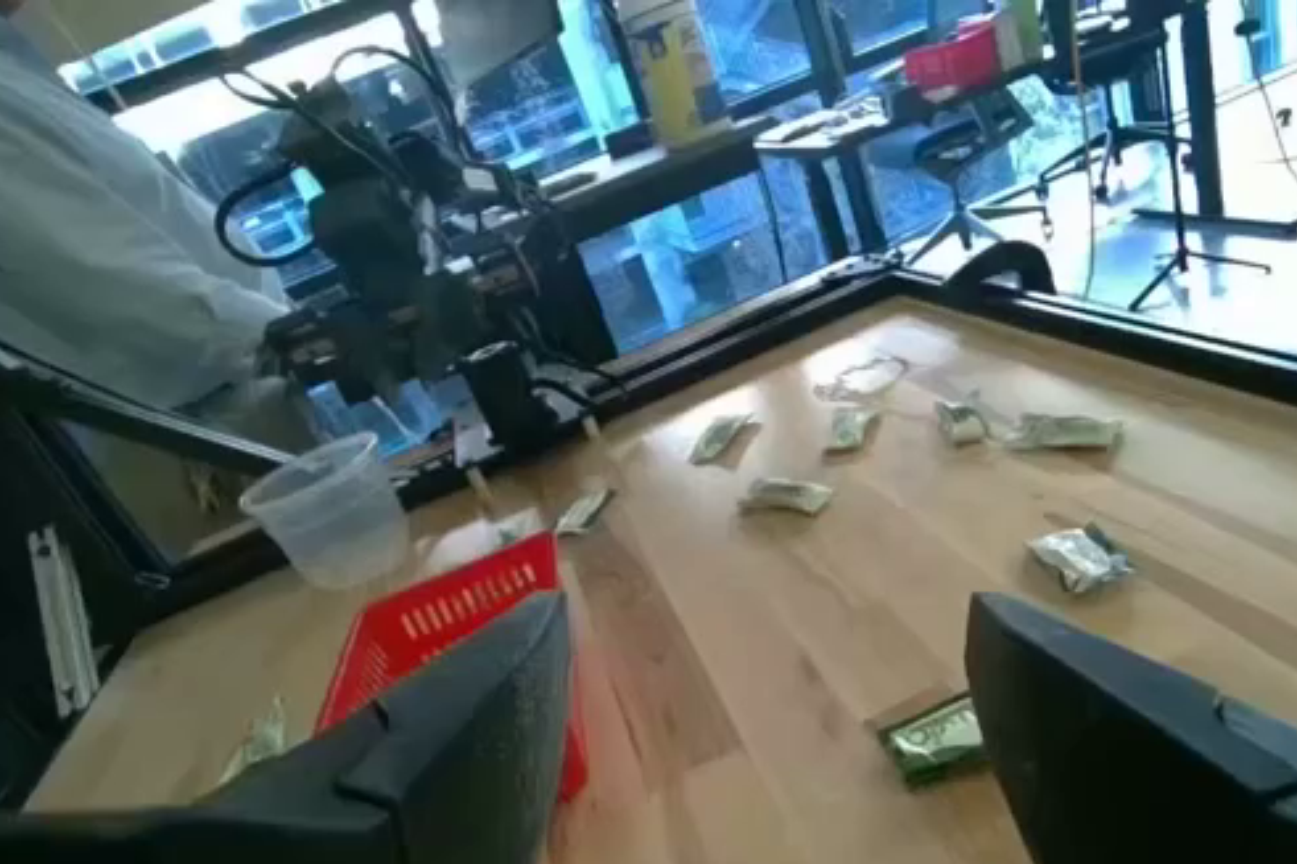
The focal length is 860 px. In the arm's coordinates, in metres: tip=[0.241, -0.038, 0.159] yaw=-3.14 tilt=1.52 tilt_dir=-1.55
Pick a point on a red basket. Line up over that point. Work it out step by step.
Red basket: at (410, 624)
Where the gripper would land: below the image
Gap right in the image ~ -0.220 m
Gap up in the image ~ 0.288 m
Image right, in the arm's axes = (cos(yaw), sin(yaw)) = (cos(-3.14), sin(-3.14)) = (-1.000, -0.002)
Image up, in the arm's axes = (-sin(yaw), cos(yaw)) = (0.002, -1.000)
Move = gap right * image right + gap up * image up = -0.220 * (-1.000, -0.002) + 0.288 * (0.002, -1.000) = (0.221, -0.288) m
New position = tip + move = (0.241, -0.038) + (0.221, -0.288) = (0.462, -0.326) m
Distance to move = sqrt(0.221**2 + (-0.288)**2) = 0.363 m
Lined up before moving (within 0.02 m)? 0.363 >= 0.02, so no
